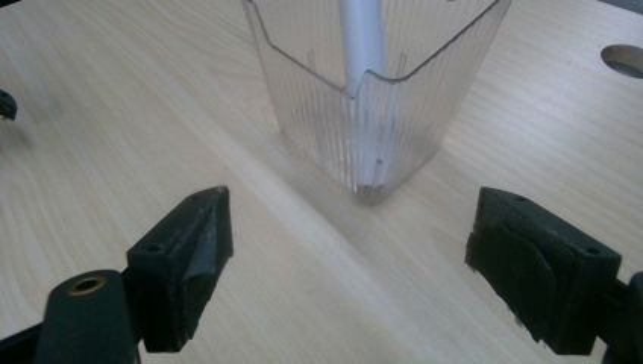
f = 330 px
closer one? point (x=208, y=257) / point (x=114, y=175)
Answer:
Point (x=208, y=257).
closer one? point (x=163, y=96) / point (x=191, y=205)
Answer:
Point (x=191, y=205).
closer one? point (x=172, y=329) / point (x=578, y=56)
Answer:
Point (x=172, y=329).
Along the viewing direction, how far away is point (x=511, y=178)? I need it in centimeters. A rough figure will do. Say it as you would aloud.
Answer:
Twenty-three centimetres.
Kindly provide the distance between point (x=191, y=205) and point (x=578, y=56). I need it in centimeters. A rough figure will do. Say it as you would aloud.
Answer:
Thirty-six centimetres.
